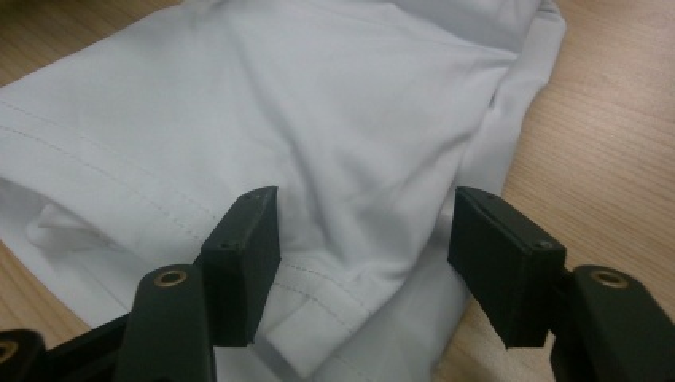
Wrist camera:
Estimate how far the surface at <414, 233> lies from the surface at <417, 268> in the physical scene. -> roughly 0.9 centimetres
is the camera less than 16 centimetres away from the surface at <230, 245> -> yes
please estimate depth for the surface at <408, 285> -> roughly 8.9 centimetres
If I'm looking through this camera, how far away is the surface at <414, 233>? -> roughly 9.3 centimetres
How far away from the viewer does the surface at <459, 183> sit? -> roughly 10.3 centimetres
